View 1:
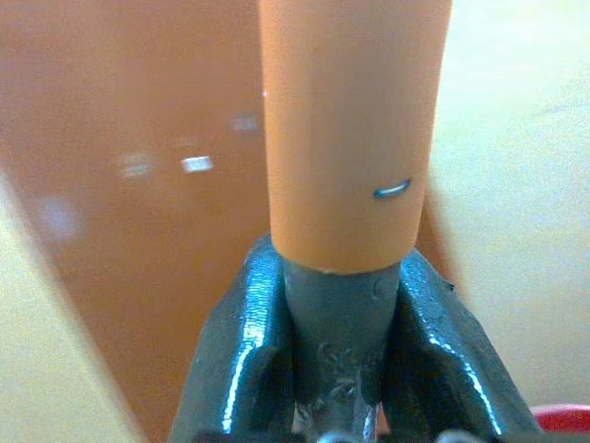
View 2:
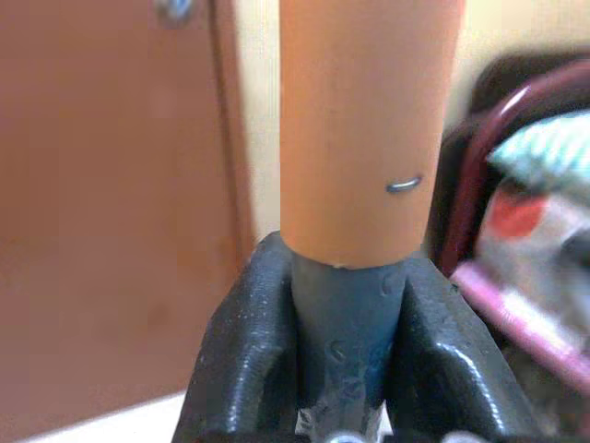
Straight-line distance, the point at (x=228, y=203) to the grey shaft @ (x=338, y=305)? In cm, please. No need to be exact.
75
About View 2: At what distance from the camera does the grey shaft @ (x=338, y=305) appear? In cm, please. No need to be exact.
6
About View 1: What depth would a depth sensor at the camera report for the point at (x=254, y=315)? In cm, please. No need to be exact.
6
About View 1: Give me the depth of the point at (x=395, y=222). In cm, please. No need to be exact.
6
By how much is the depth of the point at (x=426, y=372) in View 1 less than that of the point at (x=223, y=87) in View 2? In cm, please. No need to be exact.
61
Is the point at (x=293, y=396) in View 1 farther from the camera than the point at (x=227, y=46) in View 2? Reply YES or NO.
NO
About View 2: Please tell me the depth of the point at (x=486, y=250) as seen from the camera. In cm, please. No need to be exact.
84
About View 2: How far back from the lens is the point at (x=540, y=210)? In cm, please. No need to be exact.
70
